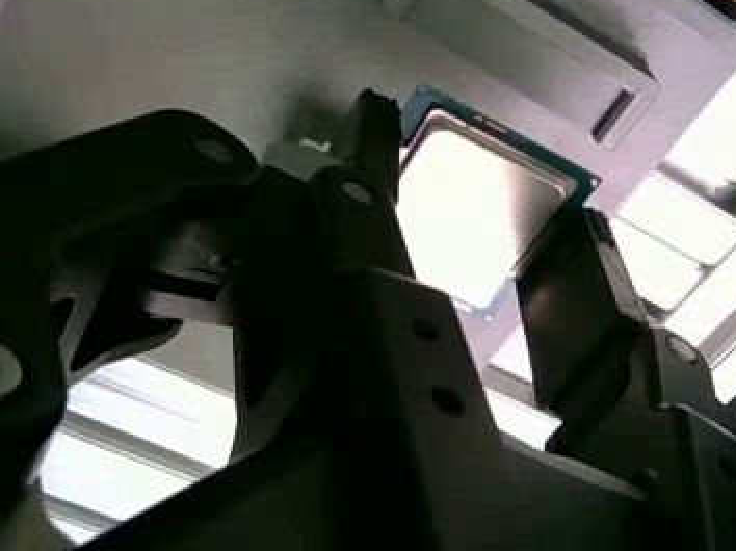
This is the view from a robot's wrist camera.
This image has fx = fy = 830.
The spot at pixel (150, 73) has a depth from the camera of 180 mm.
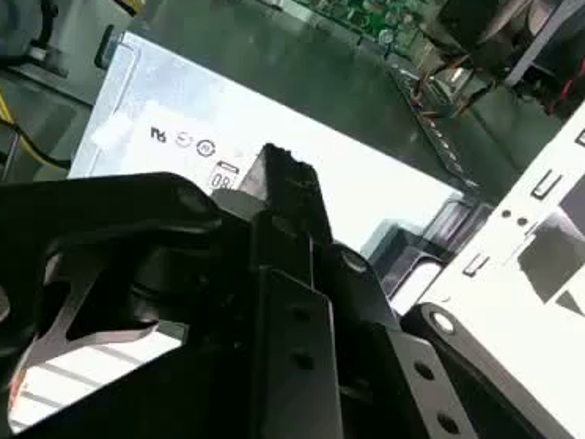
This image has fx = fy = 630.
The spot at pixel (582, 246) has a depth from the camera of 416 mm.
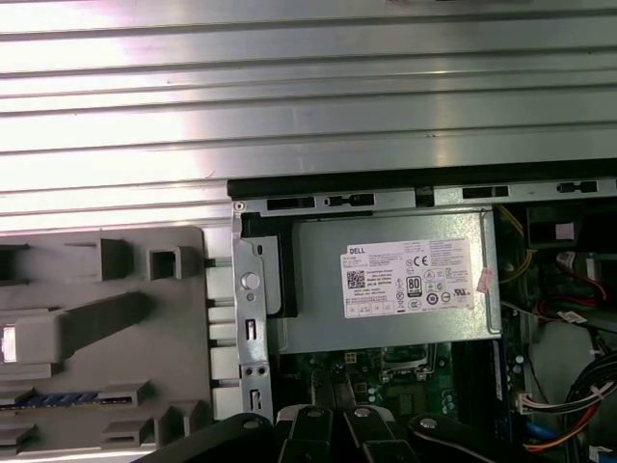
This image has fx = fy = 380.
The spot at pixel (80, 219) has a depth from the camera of 382 mm.
